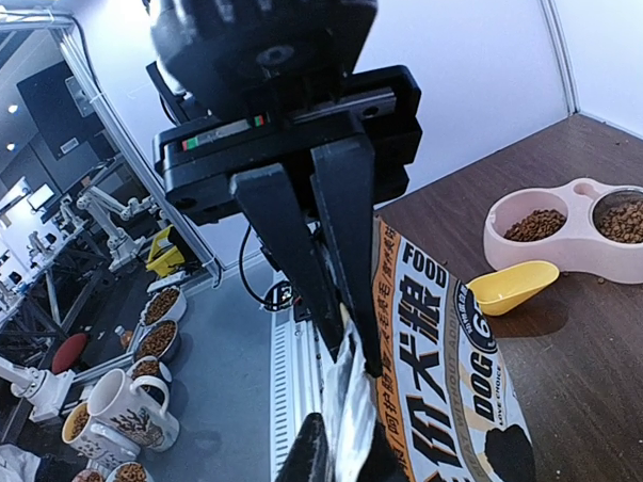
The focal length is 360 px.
The z-distance from the camera to the spot at (87,134) is 29.6 in.
The z-distance from the camera to the spot at (531,183) is 23.5 in.
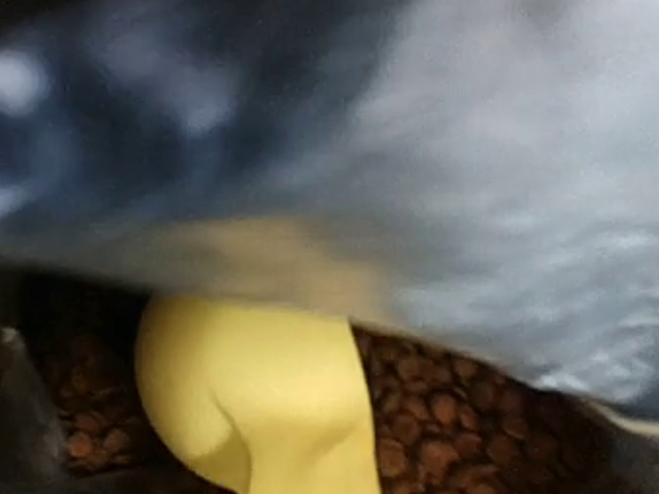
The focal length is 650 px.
The z-distance from the camera to the spot at (197,403) is 4.1 in.
The z-distance from the camera to the spot at (306,465) is 3.7 in.
